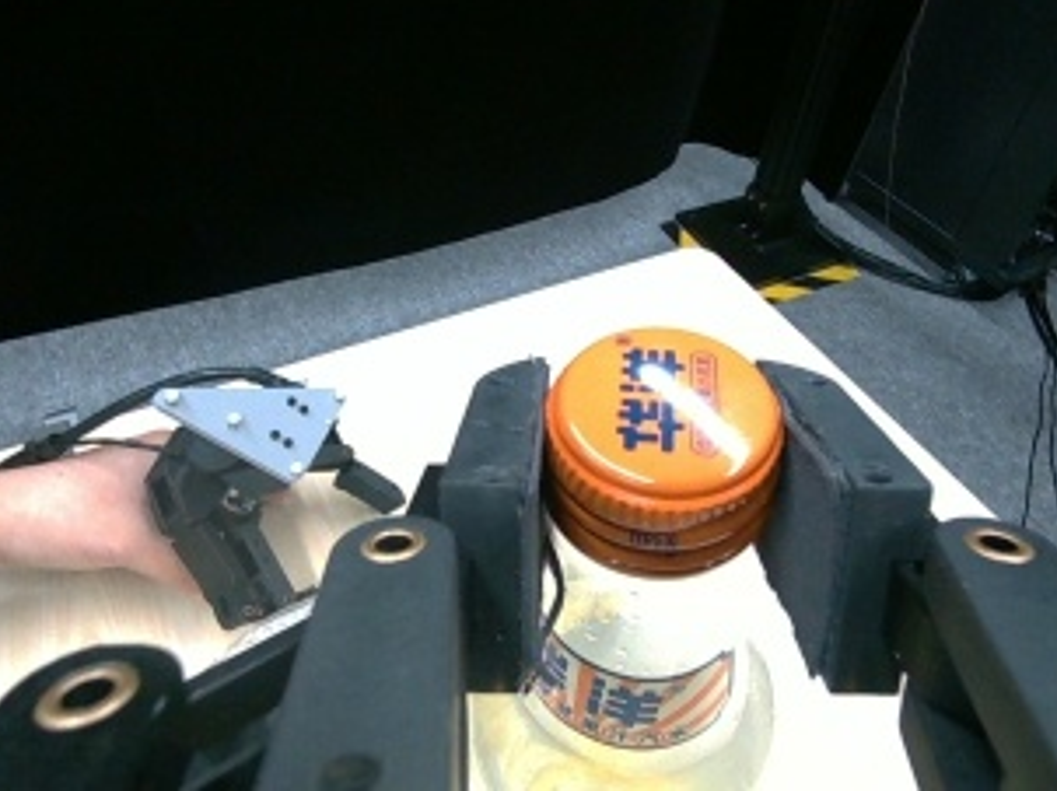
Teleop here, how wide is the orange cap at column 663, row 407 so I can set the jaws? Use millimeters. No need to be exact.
25 mm
